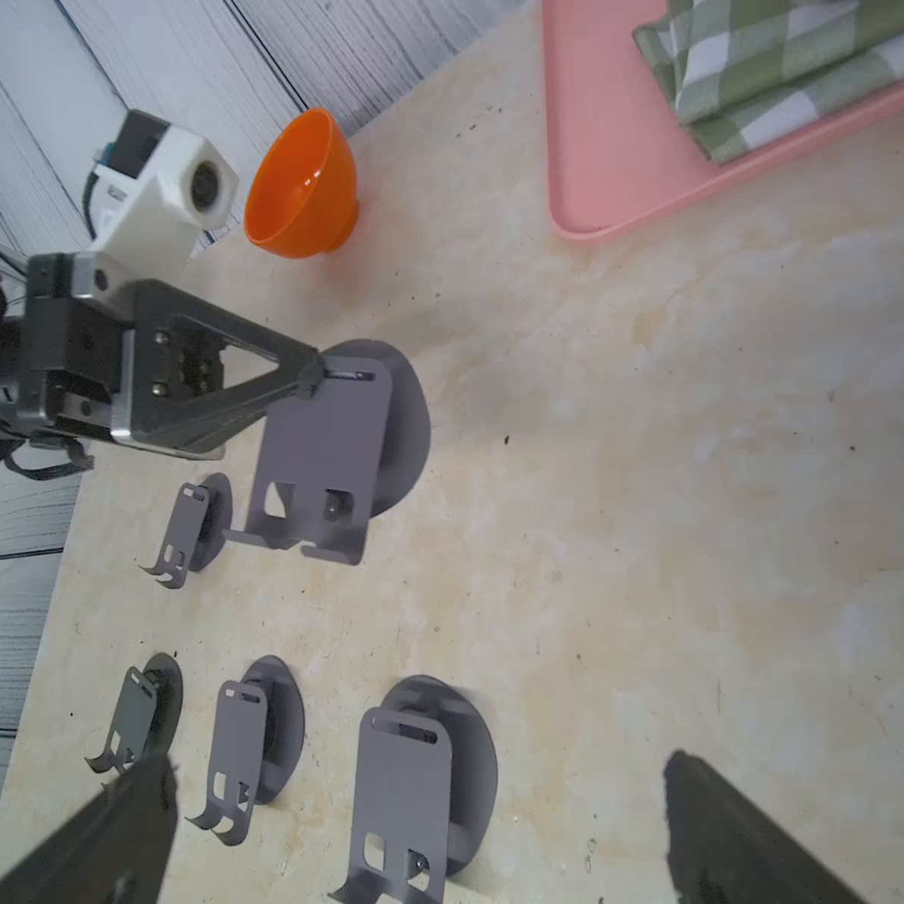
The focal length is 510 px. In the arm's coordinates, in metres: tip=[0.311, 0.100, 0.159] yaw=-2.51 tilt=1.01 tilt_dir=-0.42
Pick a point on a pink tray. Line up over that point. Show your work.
Pink tray: at (628, 167)
Going straight down, the gripper lands at: (650, 727)
Offset right in the picture ≈ 0.030 m, after correcting for the viewing angle (in raw pixels, the point is left of the landing spot)
Offset up in the picture ≈ 0.257 m
Picture right, in the arm's axes = (cos(yaw), sin(yaw)) = (cos(-2.51), sin(-2.51)) = (-0.807, -0.590)
Picture up, in the arm's axes = (-sin(yaw), cos(yaw)) = (0.590, -0.807)
Move = offset right × picture right + offset up × picture up = 0.030 × (-0.807, -0.590) + 0.257 × (0.590, -0.807) = (0.127, -0.225) m
Target = tip + move = (0.311, 0.100) + (0.127, -0.225) = (0.438, -0.125) m
Length of the move = √(0.127² + (-0.225)²) = 0.258 m
Lined up to begin with (within 0.02 m)? 0.258 ≥ 0.02, so no
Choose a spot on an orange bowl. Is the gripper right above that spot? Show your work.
Orange bowl: at (302, 212)
Going straight down, the gripper lands at: (650, 727)
Offset right in the picture ≈ -0.182 m
Offset up in the picture ≈ 0.322 m
Picture right, in the arm's axes = (cos(yaw), sin(yaw)) = (cos(-2.51), sin(-2.51)) = (-0.807, -0.590)
Picture up, in the arm's axes = (-sin(yaw), cos(yaw)) = (0.590, -0.807)
Move = offset right × picture right + offset up × picture up = -0.182 × (-0.807, -0.590) + 0.322 × (0.590, -0.807) = (0.337, -0.152) m
Target = tip + move = (0.311, 0.100) + (0.337, -0.152) = (0.648, -0.052) m
Length of the move = √(0.337² + (-0.152)²) = 0.370 m
Lined up (within 0.02 m)? 0.370 ≥ 0.02, so no
